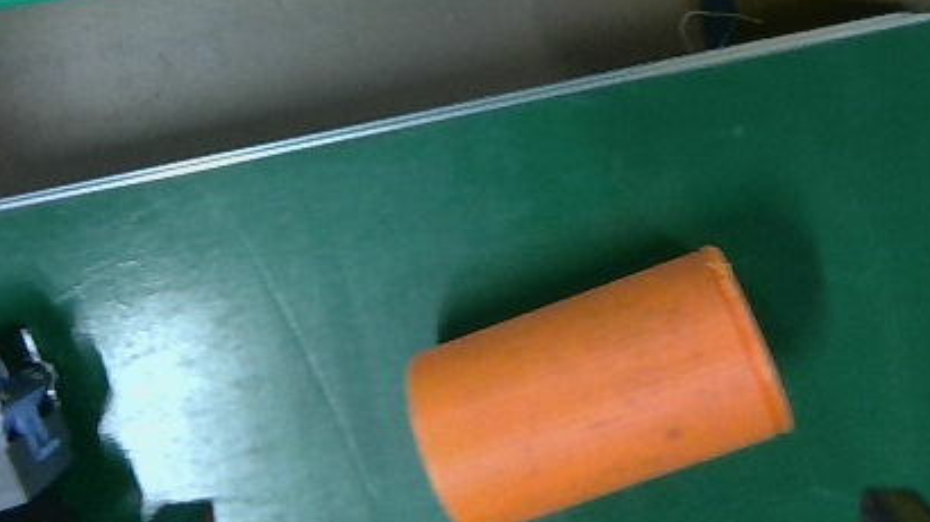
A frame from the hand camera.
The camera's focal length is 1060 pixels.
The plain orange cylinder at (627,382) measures 0.045 meters across.
